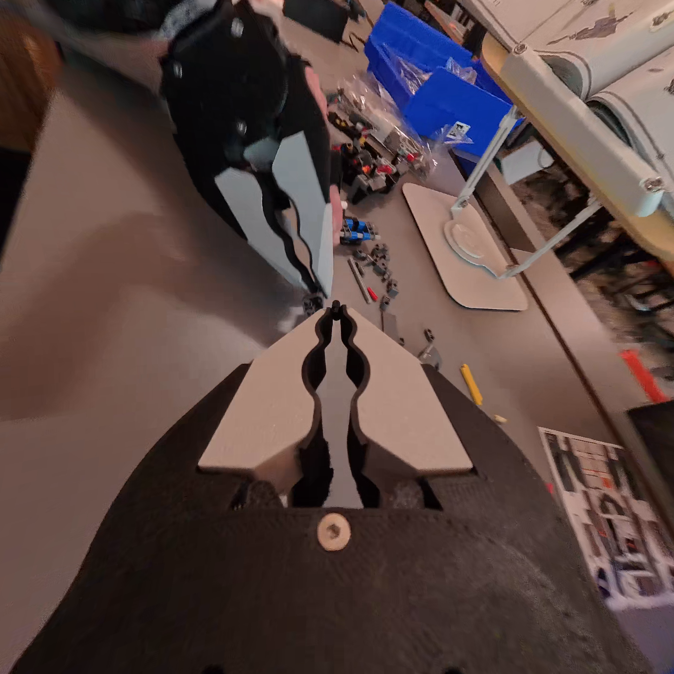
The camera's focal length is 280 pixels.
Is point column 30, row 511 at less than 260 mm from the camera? Yep.
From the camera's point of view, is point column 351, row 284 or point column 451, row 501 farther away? Point column 351, row 284.
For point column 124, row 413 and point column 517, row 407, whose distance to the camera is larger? Point column 517, row 407.
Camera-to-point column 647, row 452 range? Approx. 381 mm.
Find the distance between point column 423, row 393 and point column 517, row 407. Approx. 292 mm.
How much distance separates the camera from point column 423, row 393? Approx. 83 mm.
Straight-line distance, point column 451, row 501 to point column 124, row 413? Approx. 179 mm.
